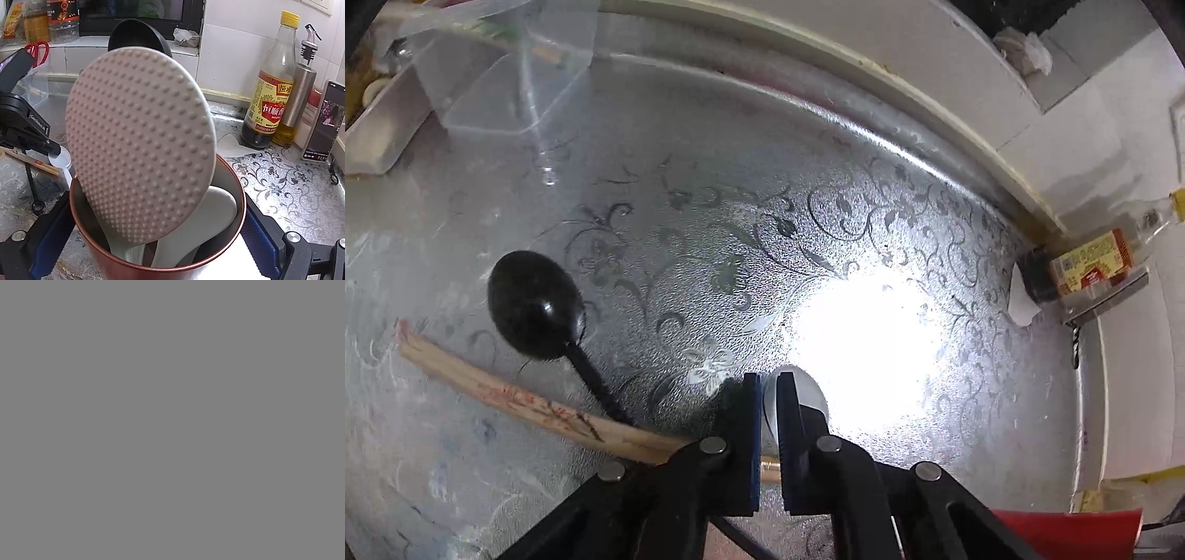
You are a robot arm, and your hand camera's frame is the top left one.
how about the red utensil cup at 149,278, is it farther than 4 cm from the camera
Yep.
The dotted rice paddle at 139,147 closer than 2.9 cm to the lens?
Nope.
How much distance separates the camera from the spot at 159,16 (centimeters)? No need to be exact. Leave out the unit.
45
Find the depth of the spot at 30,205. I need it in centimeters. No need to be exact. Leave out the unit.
21
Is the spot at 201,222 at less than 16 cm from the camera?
Yep.
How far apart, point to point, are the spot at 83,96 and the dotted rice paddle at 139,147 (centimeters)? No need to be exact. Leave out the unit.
3
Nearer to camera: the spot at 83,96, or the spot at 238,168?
spot at 83,96
